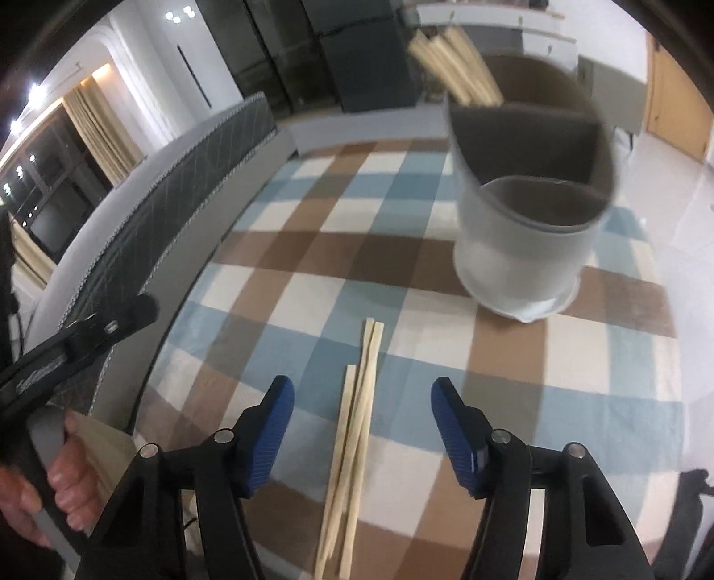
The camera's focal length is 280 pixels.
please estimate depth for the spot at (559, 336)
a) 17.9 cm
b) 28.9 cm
a
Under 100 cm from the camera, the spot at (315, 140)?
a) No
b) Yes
a
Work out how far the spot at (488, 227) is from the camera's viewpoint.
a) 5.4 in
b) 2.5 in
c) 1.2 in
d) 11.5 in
a
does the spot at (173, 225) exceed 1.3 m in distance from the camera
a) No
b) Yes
a
